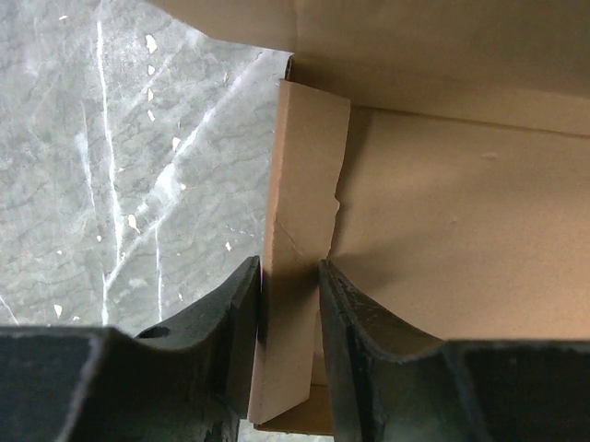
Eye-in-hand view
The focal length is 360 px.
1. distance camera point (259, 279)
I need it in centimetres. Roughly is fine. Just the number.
13
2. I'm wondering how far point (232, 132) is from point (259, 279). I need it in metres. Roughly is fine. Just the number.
0.07
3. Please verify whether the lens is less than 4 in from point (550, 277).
no
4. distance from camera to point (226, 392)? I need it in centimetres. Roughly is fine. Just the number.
8
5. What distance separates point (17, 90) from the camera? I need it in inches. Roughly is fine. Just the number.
6
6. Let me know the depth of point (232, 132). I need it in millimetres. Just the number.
166
